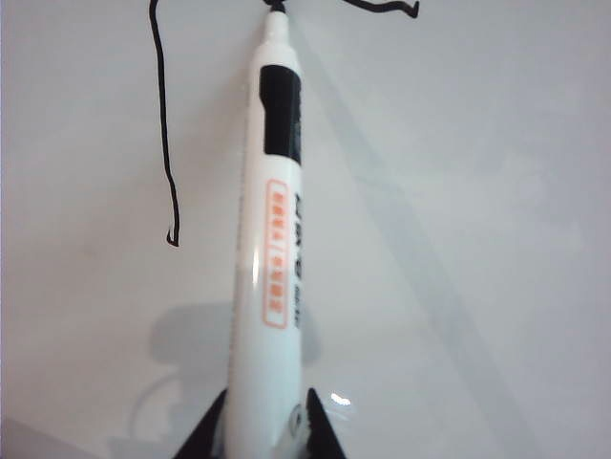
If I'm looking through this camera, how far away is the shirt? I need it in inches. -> Not in view
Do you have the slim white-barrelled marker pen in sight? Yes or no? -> Yes
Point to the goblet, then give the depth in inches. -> Not found
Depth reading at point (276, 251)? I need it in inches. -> 3.4 inches
